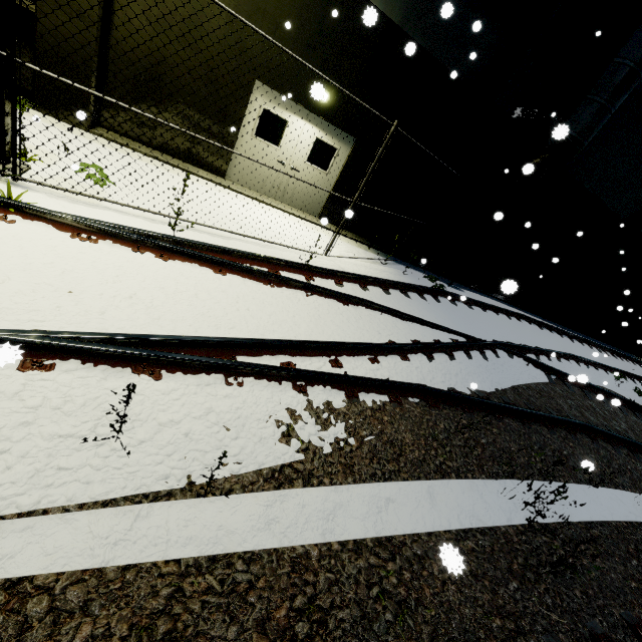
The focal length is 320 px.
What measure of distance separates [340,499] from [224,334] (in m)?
2.12

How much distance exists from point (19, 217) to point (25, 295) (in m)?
1.38

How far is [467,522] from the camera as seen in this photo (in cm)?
349

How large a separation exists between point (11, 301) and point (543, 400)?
8.78 metres

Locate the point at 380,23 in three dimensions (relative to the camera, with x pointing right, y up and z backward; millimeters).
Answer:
(1418, 7069, -7629)

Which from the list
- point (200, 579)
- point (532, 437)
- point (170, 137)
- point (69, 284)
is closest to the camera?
point (200, 579)

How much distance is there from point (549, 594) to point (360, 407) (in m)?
2.48

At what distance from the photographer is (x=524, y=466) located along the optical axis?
15.6ft

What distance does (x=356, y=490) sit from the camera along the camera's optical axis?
3139 millimetres

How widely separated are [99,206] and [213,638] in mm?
5425

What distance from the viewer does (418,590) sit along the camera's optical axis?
2590 millimetres

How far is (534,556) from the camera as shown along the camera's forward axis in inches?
136

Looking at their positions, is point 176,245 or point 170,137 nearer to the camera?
point 176,245

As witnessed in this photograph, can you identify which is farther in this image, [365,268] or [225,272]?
[365,268]

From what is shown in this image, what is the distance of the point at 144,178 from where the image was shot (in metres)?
6.63

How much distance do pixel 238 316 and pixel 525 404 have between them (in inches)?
228

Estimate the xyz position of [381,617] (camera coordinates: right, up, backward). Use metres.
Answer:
(0.43, -2.12, -2.30)

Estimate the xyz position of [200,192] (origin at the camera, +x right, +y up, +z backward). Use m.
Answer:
(-2.82, 3.01, -7.48)

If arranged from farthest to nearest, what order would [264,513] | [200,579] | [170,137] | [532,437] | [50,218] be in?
[170,137], [532,437], [50,218], [264,513], [200,579]

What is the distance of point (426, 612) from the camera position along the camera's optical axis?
246 cm

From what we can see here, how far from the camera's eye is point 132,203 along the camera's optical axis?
556 centimetres

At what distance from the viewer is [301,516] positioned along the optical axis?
8.83ft

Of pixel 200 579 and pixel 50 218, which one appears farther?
pixel 50 218
